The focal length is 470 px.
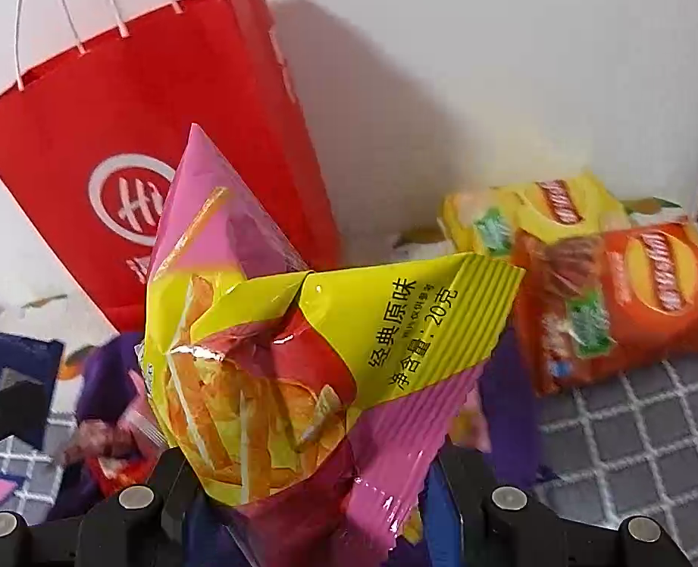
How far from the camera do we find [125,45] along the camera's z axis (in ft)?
0.75

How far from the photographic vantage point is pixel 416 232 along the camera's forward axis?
465mm

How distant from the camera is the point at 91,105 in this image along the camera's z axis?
0.826 ft

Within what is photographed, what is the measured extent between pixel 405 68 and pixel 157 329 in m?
0.36

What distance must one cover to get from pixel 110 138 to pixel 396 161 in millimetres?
262

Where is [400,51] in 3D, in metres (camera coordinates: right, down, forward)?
(0.046, -0.198, 0.362)

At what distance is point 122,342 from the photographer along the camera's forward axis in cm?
38.6

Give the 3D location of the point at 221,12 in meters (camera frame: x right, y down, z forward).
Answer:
(-0.069, -0.153, 0.223)

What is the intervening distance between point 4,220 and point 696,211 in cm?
86.8

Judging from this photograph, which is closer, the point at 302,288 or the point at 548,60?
the point at 302,288

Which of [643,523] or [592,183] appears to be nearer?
[643,523]

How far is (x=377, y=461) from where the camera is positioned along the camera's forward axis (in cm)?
8.6

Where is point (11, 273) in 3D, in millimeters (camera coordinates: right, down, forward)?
(-445, -15, 501)

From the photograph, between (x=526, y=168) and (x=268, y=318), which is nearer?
(x=268, y=318)

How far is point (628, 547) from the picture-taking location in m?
0.06

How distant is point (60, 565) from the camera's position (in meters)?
0.06

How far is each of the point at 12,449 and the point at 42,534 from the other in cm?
42.0

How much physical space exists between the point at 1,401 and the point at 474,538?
0.591 feet

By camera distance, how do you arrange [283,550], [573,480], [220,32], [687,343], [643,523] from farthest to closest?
[687,343] > [573,480] > [220,32] > [283,550] > [643,523]

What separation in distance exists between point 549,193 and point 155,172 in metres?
0.32

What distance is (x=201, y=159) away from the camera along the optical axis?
0.333 ft

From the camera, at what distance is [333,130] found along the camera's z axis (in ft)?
1.35

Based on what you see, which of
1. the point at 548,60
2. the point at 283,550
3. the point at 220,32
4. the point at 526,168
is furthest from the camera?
the point at 526,168
